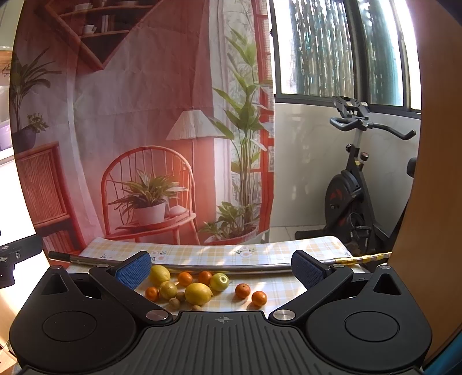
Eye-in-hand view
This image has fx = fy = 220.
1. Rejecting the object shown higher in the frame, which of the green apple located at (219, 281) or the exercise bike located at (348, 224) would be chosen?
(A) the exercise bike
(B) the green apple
(B) the green apple
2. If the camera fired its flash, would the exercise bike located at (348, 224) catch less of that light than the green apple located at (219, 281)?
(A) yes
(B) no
(A) yes
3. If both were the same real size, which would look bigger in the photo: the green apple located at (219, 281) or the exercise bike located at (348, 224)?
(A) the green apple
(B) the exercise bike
(A) the green apple
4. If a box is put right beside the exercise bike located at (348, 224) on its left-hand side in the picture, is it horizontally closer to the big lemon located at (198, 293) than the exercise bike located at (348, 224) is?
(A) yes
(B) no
(A) yes
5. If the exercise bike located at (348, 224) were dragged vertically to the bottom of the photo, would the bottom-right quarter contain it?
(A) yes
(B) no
(A) yes
